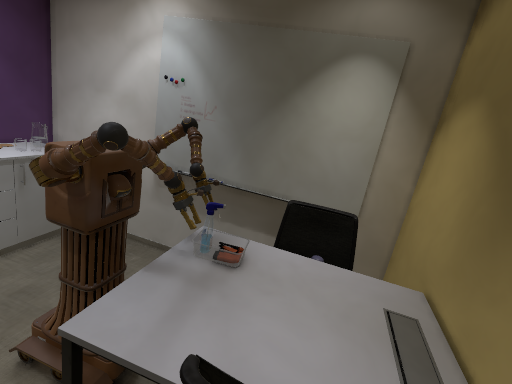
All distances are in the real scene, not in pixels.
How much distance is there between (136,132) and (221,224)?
44.44 inches

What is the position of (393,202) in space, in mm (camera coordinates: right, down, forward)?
(989, 76, 1991)

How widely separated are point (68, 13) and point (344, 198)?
9.327 ft

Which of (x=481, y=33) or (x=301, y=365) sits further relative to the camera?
(x=481, y=33)

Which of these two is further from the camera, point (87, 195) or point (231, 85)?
point (231, 85)

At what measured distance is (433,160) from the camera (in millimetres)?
1717

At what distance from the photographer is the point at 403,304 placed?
1.23 meters

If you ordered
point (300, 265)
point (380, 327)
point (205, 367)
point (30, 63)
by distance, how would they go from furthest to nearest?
1. point (30, 63)
2. point (300, 265)
3. point (380, 327)
4. point (205, 367)

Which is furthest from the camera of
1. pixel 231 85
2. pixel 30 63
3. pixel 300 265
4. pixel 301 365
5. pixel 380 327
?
pixel 30 63

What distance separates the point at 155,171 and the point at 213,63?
4.634 feet

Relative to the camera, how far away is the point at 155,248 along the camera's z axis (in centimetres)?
269.6

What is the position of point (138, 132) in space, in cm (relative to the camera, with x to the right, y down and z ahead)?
(-105.5, -53.4, 248.5)

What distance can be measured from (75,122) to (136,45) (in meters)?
0.99

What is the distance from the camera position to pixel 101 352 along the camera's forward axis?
2.500 ft

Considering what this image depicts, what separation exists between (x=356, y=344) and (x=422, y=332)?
0.32 meters

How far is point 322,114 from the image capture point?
1.98m

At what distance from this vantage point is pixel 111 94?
2482 millimetres

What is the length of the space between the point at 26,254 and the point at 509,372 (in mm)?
2984

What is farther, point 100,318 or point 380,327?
point 380,327

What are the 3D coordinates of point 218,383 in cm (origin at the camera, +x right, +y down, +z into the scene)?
(-7.2, 36.7, 53.1)

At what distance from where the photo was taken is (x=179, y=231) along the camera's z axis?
258.6 centimetres

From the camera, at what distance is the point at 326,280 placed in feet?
4.27

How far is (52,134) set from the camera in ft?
9.11
